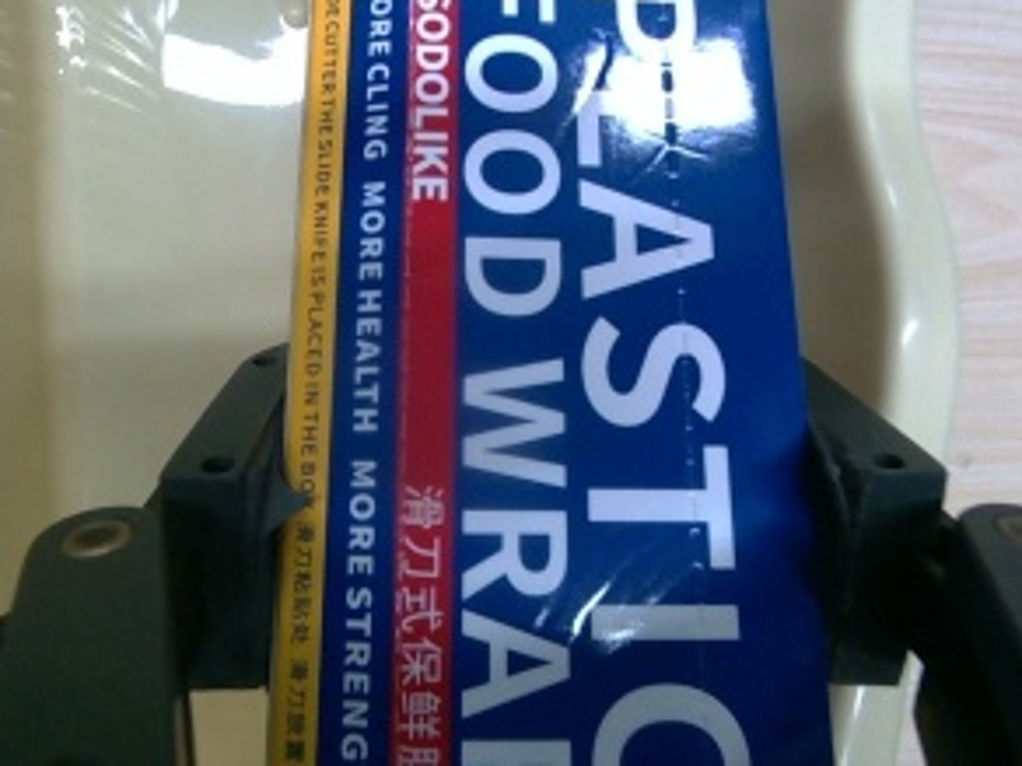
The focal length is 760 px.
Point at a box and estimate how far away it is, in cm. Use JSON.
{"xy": [551, 599], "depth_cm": 7.4}
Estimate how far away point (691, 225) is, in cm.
8.2
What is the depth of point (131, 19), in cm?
20.6
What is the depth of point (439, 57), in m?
0.08
